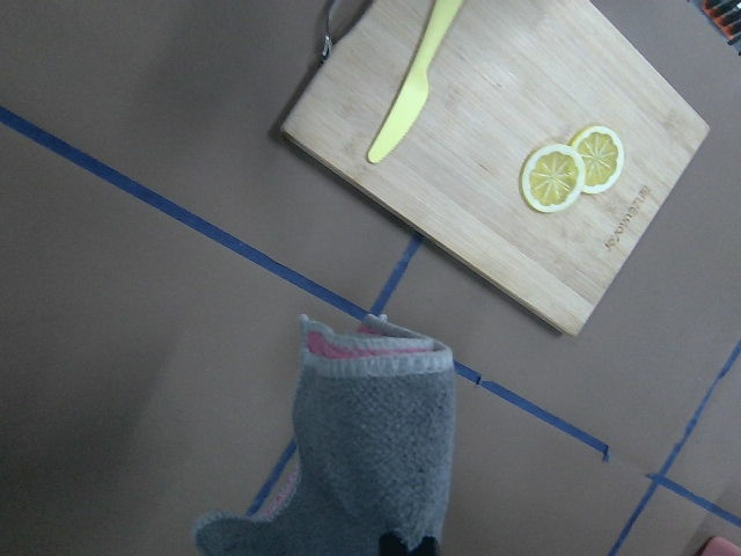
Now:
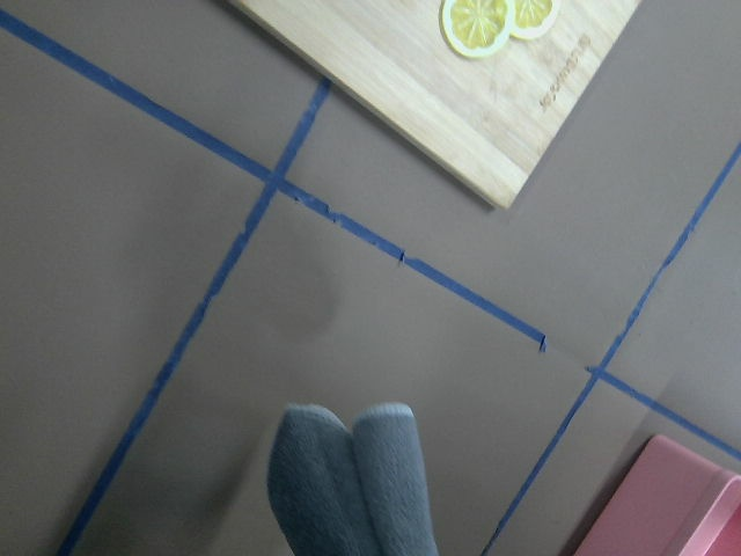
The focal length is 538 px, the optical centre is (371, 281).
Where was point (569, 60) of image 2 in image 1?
[631, 208]
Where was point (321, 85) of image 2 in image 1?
[414, 239]
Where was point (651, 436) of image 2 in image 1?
[710, 537]
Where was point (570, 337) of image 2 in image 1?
[631, 447]
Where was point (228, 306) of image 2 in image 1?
hidden
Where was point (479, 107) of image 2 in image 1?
[552, 251]
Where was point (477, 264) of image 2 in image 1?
[547, 384]
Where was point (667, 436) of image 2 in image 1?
[725, 537]
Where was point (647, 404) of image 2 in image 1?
[706, 507]
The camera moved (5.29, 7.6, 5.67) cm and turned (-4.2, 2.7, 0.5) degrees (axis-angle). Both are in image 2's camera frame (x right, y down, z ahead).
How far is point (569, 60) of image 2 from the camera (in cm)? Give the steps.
In image 1: (631, 208)
Lens distortion: small
Without the rotation = (631, 208) rotated by (4.2, -2.7, -0.5) degrees = (603, 167)
Disparity in y = 167 − 60 = 107 px
Pixels from centre = 167 − 281 = -114 px
Depth = (focal length × move down − pixels from centre × move ahead) / disparity = (538 × 7.6 − (-114) × 5.67) / 107 = (4088.8 − (-646.38)) / 107 = 4735.18 / 107 = 44.3 cm
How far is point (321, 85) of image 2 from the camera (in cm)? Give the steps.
In image 1: (414, 239)
Lens distortion: small
Without the rotation = (414, 239) rotated by (4.2, -2.7, -0.5) degrees = (388, 199)
Disparity in y = 199 − 85 = 114 px
Pixels from centre = 199 − 281 = -82 px
Depth = (focal length × move down − pixels from centre × move ahead) / disparity = (538 × 7.6 − (-82) × 5.67) / 114 = (4088.8 − (-464.94)) / 114 = 4553.74 / 114 = 39.9 cm
